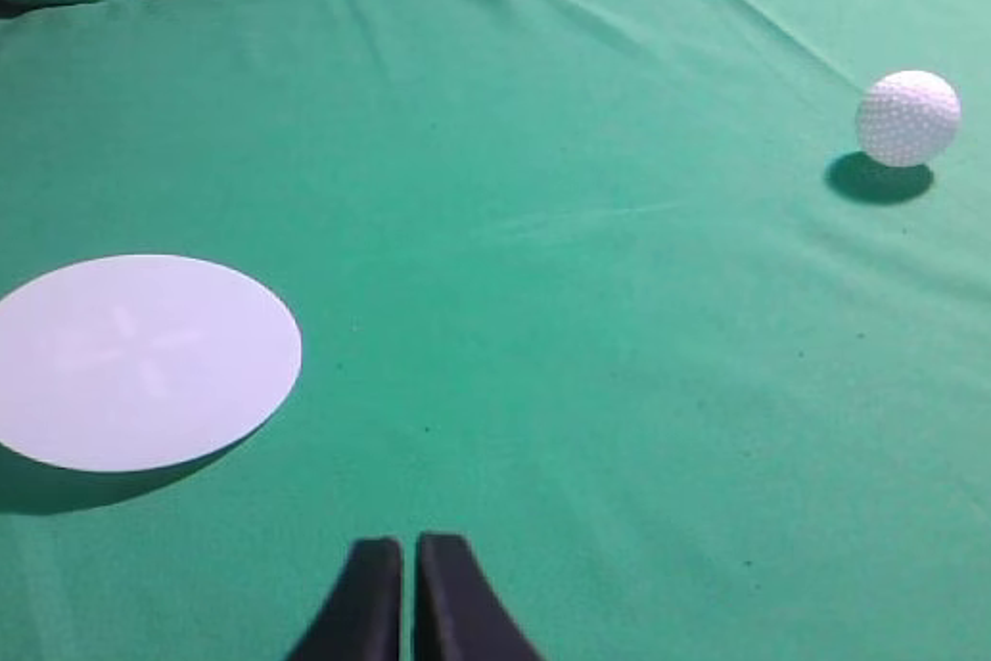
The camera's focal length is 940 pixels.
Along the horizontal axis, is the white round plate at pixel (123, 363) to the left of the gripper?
Yep
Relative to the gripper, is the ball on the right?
Yep
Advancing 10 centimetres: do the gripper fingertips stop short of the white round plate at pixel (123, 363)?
Yep
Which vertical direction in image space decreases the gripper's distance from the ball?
Up
